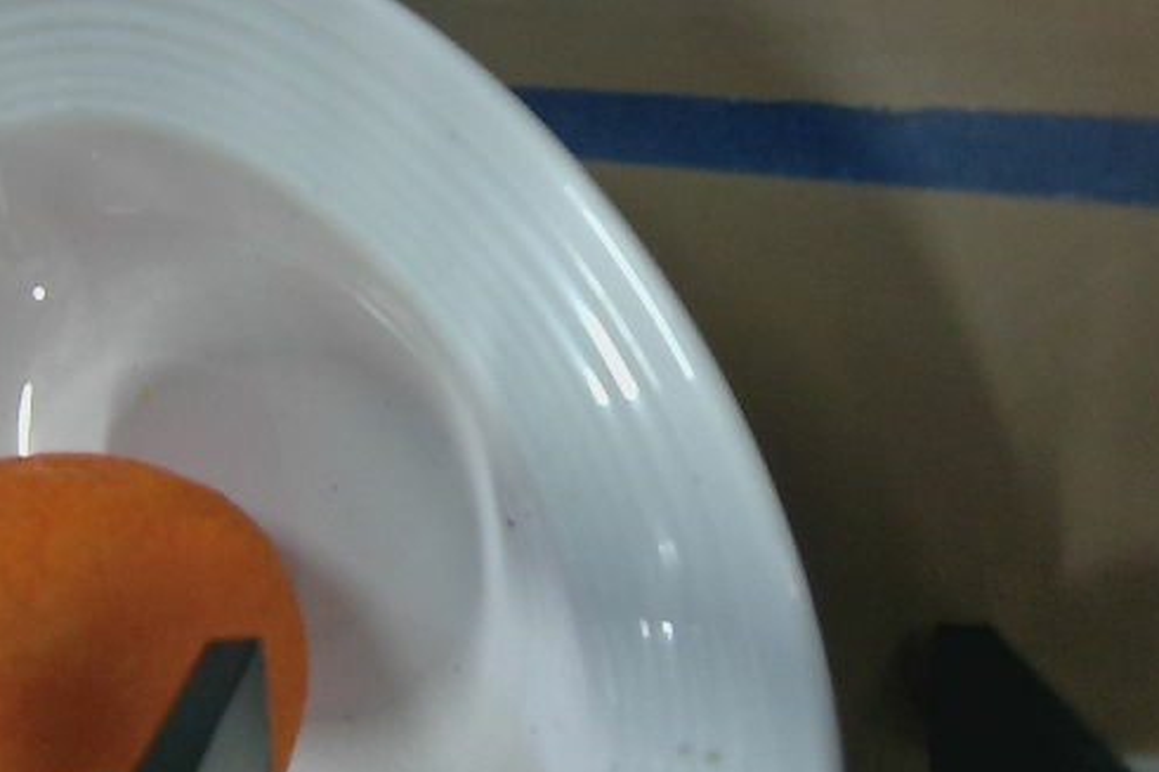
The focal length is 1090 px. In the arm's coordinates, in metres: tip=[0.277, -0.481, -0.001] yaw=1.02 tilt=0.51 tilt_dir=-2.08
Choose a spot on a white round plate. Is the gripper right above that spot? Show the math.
White round plate: pixel (116, 178)
Spot straight below the gripper: (596, 664)
Error right in the image ≈ -0.072 m
Error up in the image ≈ 0.072 m
Image right, in the arm's axes = (cos(yaw), sin(yaw)) = (cos(1.02), sin(1.02)) = (0.523, 0.852)
Image up, in the arm's axes = (-sin(yaw), cos(yaw)) = (-0.852, 0.523)
Move = error right × image right + error up × image up = -0.072 × (0.523, 0.852) + 0.072 × (-0.852, 0.523) = (-0.099, -0.024) m
Target = tip + move = (0.277, -0.481) + (-0.099, -0.024) = (0.178, -0.505) m
Length of the move = √((-0.099)² + (-0.024)²) = 0.102 m
Lined up (within 0.02 m)? 0.102 ≥ 0.02, so no
